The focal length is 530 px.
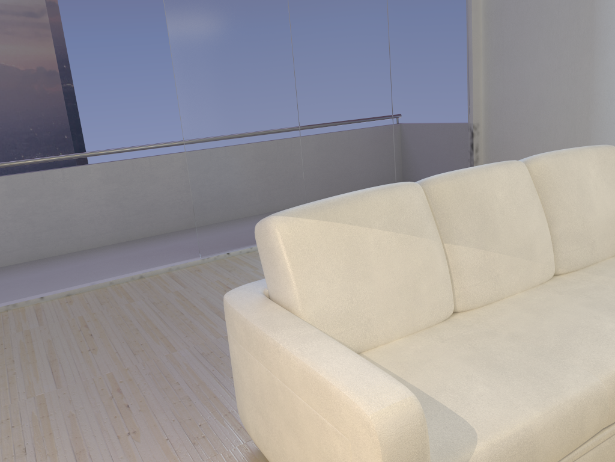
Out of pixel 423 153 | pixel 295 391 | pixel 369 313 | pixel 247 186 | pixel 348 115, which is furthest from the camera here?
pixel 423 153

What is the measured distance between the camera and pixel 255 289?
1793 millimetres

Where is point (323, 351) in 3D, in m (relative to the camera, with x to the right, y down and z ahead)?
(0.04, 0.30, 1.31)

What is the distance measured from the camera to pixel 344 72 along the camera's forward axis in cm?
456

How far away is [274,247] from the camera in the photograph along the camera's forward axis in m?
1.64

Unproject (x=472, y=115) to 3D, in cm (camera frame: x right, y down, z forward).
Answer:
(167, -117, 538)

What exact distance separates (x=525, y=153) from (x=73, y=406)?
445cm

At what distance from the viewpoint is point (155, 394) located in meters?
2.29

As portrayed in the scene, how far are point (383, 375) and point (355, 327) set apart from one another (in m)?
0.49

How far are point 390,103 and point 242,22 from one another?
1560mm

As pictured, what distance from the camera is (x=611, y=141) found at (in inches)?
172

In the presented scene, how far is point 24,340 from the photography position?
2999 millimetres

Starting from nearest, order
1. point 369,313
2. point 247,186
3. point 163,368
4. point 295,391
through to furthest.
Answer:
1. point 295,391
2. point 369,313
3. point 163,368
4. point 247,186

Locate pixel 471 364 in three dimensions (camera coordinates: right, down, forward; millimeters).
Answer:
(476, 388, 1548)

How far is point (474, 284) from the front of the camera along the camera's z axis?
6.36 ft

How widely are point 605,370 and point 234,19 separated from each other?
11.4 feet

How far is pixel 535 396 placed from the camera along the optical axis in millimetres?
1387

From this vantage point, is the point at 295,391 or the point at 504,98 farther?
the point at 504,98

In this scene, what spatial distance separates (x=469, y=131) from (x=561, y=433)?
451 centimetres

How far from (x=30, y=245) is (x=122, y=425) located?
9.83ft

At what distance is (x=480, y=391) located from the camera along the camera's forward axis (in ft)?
4.64

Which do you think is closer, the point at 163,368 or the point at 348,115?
the point at 163,368

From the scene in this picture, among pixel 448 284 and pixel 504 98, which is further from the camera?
pixel 504 98
